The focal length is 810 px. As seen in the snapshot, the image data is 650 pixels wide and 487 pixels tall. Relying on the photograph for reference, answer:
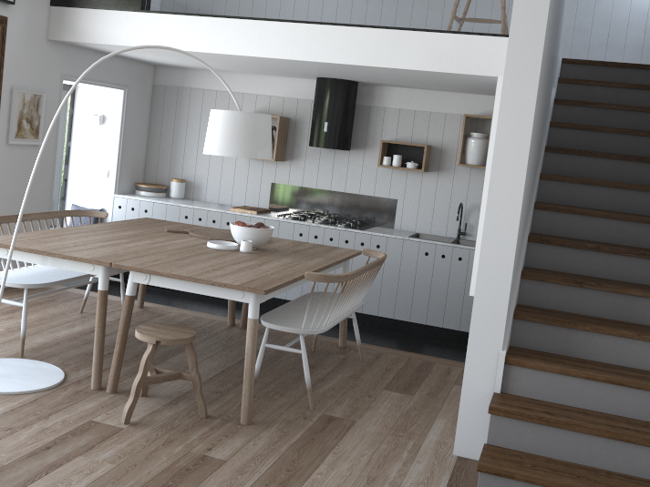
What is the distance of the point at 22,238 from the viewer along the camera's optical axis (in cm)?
494

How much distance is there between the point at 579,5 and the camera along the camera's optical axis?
24.1 ft

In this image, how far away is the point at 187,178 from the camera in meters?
8.65

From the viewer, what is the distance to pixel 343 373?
5.53m

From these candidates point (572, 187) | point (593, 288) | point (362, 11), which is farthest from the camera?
point (362, 11)

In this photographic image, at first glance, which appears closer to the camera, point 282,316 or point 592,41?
point 282,316

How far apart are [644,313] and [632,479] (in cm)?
107

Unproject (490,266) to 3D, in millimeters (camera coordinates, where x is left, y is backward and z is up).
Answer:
(-847, -4163, -115)

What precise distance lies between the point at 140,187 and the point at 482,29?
4137mm

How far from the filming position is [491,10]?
5812mm

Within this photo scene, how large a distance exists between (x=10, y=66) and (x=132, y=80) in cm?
191

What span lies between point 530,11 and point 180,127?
5.31 m

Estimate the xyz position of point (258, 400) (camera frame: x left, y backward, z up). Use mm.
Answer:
(390, -4799, -922)

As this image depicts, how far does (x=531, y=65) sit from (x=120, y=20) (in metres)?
3.90

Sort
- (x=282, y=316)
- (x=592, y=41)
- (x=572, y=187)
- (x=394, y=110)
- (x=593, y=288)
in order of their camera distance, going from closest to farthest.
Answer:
1. (x=593, y=288)
2. (x=282, y=316)
3. (x=572, y=187)
4. (x=592, y=41)
5. (x=394, y=110)

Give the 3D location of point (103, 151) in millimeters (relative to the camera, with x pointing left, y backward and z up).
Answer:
(2302, -8281, 956)

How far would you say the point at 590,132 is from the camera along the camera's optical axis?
19.0 feet

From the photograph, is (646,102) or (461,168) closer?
(646,102)

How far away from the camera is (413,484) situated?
388cm

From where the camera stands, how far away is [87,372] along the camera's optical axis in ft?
16.1

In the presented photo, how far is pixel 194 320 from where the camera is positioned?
6.50 m

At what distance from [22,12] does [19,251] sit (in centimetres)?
268

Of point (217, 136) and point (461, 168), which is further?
point (461, 168)
